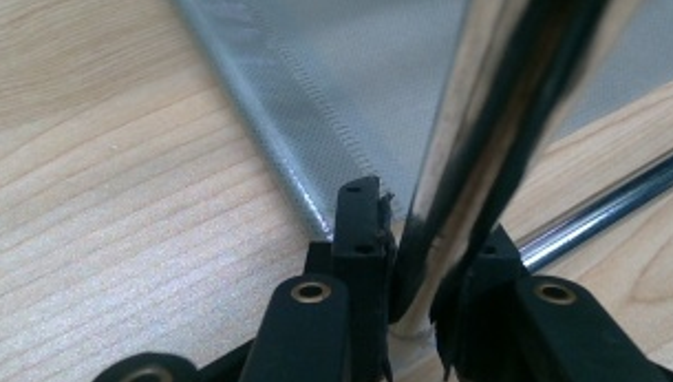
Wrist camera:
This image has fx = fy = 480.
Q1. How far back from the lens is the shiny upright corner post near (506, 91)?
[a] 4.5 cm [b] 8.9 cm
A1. [a]

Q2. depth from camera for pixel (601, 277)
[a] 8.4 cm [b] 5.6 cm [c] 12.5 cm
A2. [c]

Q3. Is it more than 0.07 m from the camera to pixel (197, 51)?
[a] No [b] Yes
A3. [b]

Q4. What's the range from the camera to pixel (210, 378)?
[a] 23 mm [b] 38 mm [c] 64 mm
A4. [c]

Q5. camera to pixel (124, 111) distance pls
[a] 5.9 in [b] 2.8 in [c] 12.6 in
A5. [a]

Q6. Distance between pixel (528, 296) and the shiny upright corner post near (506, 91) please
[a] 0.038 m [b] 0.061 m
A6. [a]

